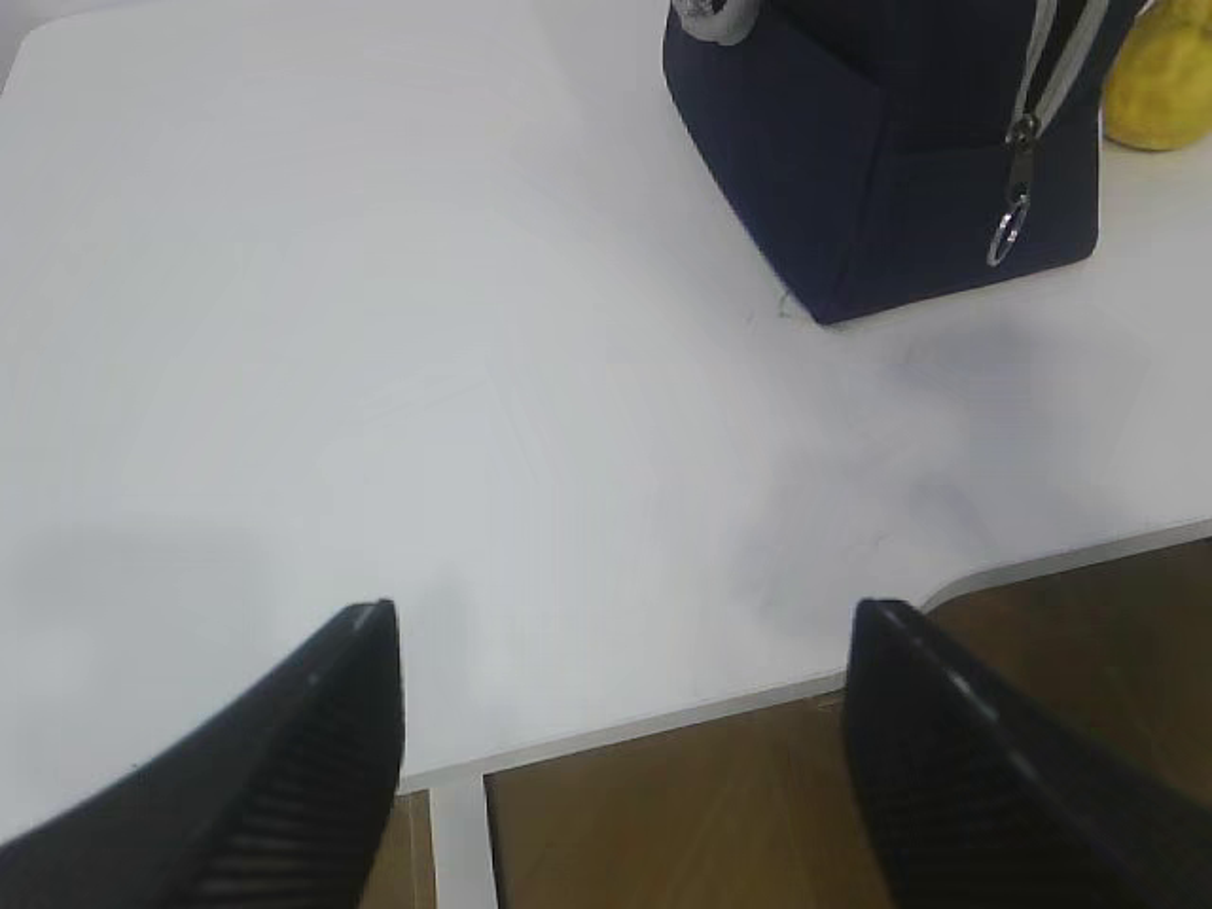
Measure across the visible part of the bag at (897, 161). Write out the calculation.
True span ~ 18.3 cm
Opposite edges: (707, 161), (1097, 161)
Span in pixels = 1097 - 707 = 390 px
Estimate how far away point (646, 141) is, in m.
0.531
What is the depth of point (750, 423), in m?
0.408
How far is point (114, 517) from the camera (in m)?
0.411
